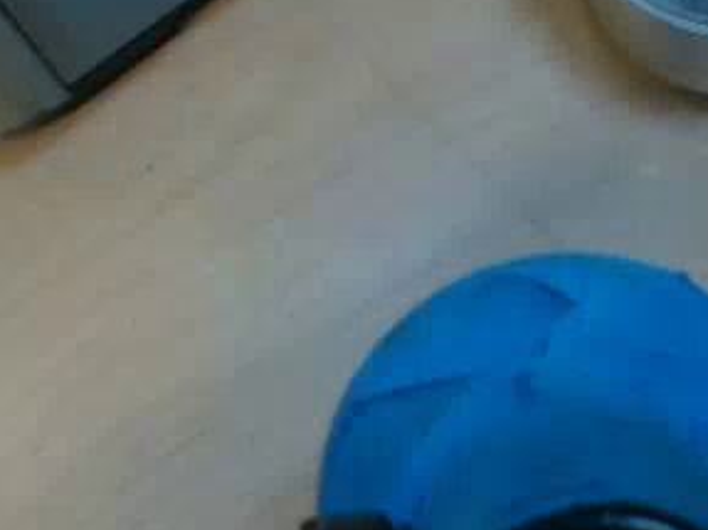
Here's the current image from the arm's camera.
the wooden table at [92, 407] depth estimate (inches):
11.2
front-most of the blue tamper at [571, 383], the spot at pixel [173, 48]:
blue tamper at [571, 383]
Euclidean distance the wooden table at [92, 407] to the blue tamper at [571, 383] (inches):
6.7
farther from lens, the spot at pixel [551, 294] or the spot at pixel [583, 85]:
spot at pixel [583, 85]
